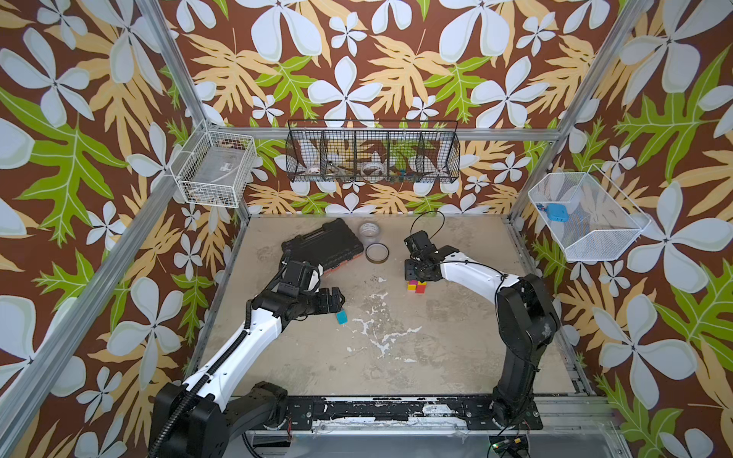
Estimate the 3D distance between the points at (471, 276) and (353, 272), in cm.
52.8
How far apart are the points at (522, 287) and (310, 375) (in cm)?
62.1
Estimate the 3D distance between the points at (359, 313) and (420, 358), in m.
0.237
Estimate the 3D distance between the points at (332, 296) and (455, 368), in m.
0.436
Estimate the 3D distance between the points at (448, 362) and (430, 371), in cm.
6.5
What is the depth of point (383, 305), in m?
0.962
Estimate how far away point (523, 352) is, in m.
0.508
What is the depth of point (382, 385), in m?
0.808
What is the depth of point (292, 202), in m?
1.217
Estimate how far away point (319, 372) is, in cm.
82.9
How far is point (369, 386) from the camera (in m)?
0.810
